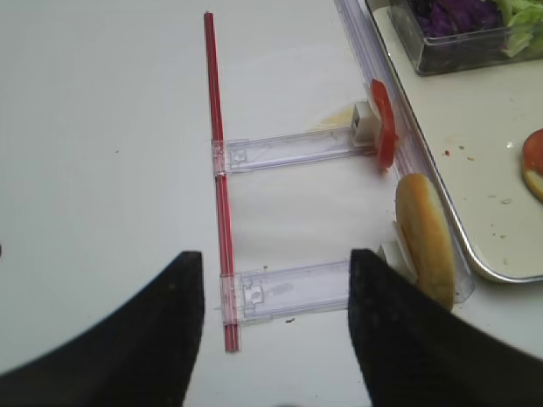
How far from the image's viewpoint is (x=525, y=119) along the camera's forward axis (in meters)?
0.41

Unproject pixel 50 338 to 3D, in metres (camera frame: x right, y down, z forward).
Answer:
(-0.168, 0.102, 0.334)

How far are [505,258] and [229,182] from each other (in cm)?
23.7

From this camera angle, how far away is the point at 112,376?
0.204ft

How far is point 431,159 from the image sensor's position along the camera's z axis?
37.7cm

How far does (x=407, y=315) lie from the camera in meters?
0.08

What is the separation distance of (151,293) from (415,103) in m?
0.39

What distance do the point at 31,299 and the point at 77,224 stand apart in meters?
0.07

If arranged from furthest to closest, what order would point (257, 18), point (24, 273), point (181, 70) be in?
point (257, 18) → point (181, 70) → point (24, 273)

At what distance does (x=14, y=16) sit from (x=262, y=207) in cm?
44.1

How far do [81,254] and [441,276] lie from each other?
28.3 centimetres

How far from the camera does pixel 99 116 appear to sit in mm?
448

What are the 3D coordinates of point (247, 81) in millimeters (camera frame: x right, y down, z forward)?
(-27, -132, 459)

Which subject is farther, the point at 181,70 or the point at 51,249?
the point at 181,70

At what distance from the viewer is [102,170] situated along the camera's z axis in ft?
1.35

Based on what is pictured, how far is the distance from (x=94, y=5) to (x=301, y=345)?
0.49 metres

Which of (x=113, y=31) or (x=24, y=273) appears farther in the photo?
(x=113, y=31)

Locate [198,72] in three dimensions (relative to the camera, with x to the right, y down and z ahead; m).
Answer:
(-0.081, -0.145, 0.471)

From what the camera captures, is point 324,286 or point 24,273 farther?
point 24,273

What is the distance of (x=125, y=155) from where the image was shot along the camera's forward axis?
0.42 metres

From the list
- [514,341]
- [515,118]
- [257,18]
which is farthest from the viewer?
[257,18]

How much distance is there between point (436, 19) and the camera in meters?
0.45

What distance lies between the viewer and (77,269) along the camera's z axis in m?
0.36
